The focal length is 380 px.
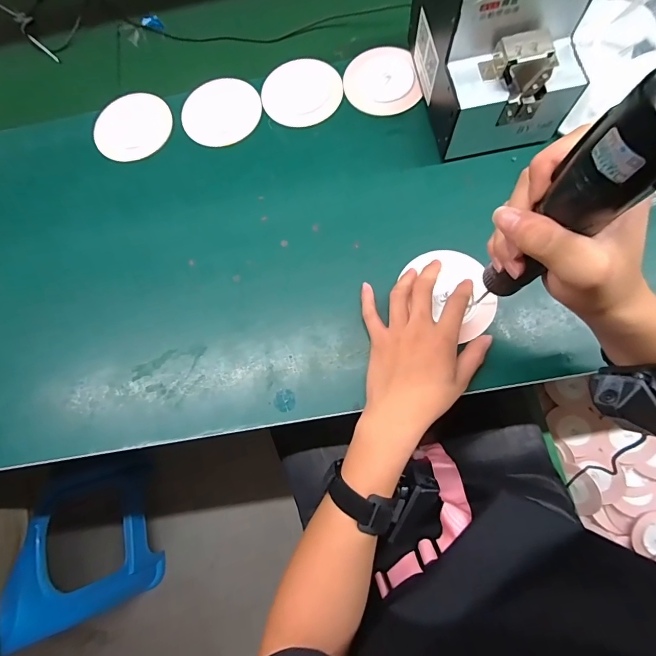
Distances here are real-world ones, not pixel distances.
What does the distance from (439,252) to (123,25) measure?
1.911 feet

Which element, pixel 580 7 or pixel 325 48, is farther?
pixel 325 48

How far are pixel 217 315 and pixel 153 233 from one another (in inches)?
5.20

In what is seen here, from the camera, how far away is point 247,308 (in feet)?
1.381

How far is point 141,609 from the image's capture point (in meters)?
1.111

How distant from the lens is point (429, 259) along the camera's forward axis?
1.345ft

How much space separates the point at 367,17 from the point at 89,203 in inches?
17.21

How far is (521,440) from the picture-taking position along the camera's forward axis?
1.814 feet

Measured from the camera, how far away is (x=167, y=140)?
1.576 ft

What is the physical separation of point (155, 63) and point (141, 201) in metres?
0.230

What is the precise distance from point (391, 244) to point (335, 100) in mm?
206

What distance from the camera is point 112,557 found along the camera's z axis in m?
1.080

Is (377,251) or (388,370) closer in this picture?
(388,370)

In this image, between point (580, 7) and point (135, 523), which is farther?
point (135, 523)

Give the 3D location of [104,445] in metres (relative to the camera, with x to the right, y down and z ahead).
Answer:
(-0.234, 0.123, 0.395)

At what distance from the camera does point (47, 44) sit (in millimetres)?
555

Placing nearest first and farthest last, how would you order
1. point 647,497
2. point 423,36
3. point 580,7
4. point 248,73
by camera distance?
point 580,7, point 423,36, point 248,73, point 647,497

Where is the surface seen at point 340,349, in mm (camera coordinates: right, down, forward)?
(13, 23, 402)

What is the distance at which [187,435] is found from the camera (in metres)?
0.391

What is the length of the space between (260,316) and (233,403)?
0.097 meters

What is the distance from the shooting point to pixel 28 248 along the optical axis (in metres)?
0.451

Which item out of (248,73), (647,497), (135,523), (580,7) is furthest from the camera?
(135,523)

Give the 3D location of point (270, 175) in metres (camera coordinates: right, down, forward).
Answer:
(-0.070, -0.184, 0.457)
